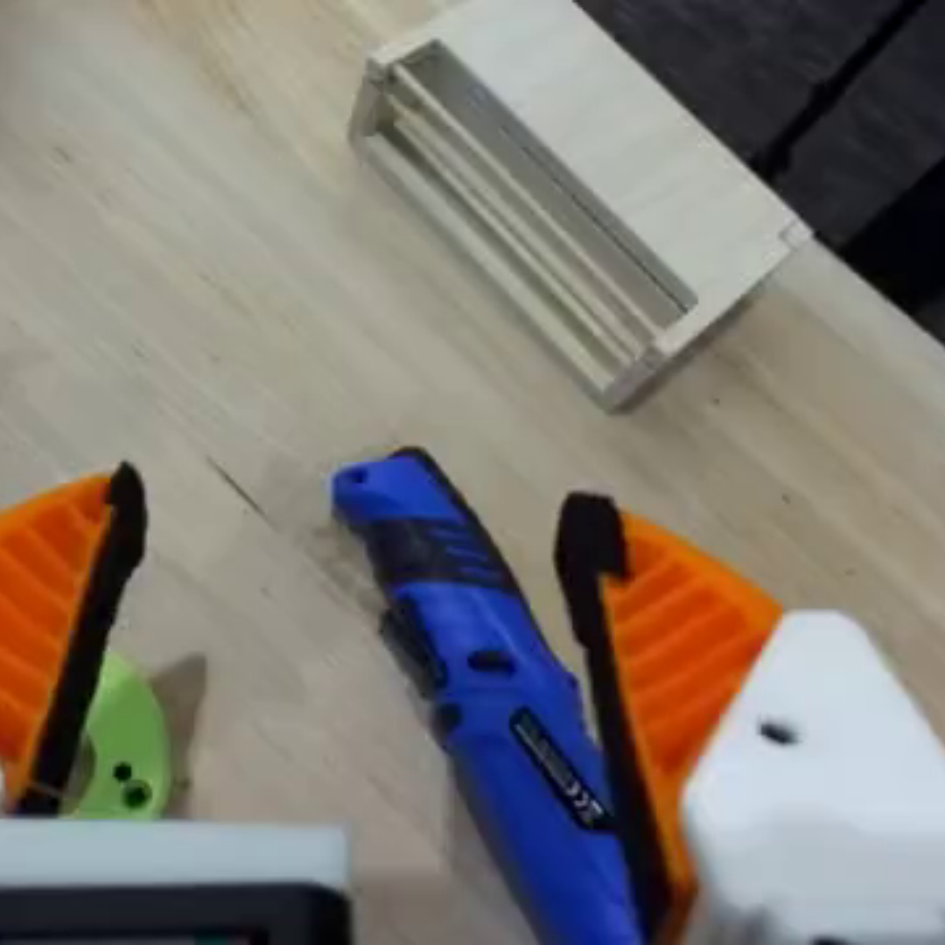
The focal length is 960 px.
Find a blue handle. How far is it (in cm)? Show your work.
Position in the image: (492, 678)
Edge pixels: (439, 732), (566, 670)
Span in pixels = sqrt((566 - 439)^2 + (732 - 670)^2) = 141 px
Real span: about 5.1 cm
Distance = focal length * real span / span in pixels = 960 * 5.1 / 141 = 34.7 cm
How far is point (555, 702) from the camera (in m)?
0.34
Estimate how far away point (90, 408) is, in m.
0.39
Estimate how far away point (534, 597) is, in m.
0.39
